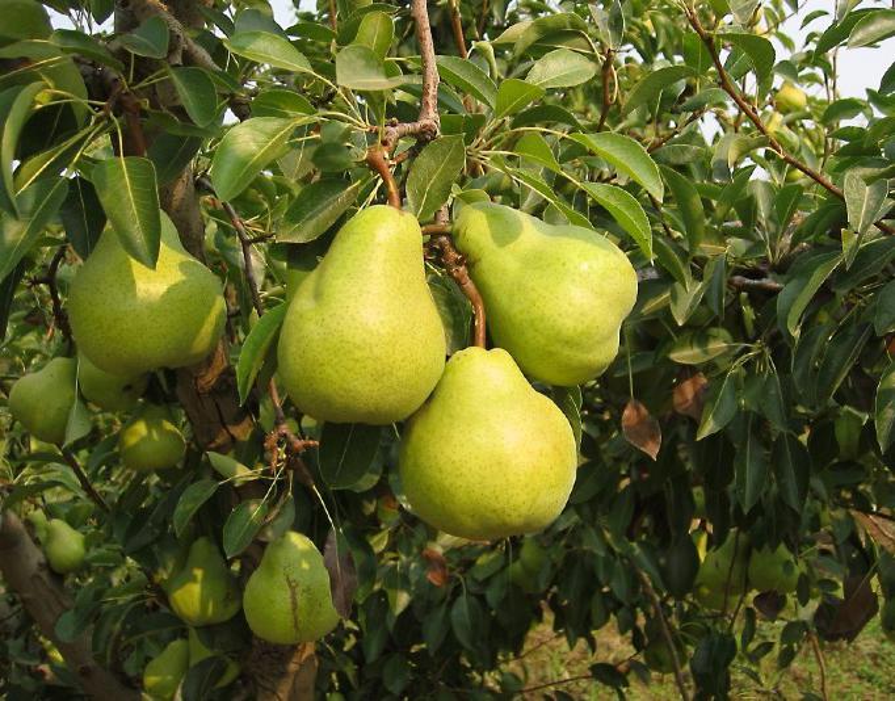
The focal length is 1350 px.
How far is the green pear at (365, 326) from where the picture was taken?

roughly 62.2 centimeters

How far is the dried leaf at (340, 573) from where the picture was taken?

roughly 88.6 centimeters

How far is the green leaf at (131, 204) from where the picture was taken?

roughly 67.4 centimeters

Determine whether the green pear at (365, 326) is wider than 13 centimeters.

no

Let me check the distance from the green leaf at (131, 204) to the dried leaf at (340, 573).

roughly 31.8 centimeters

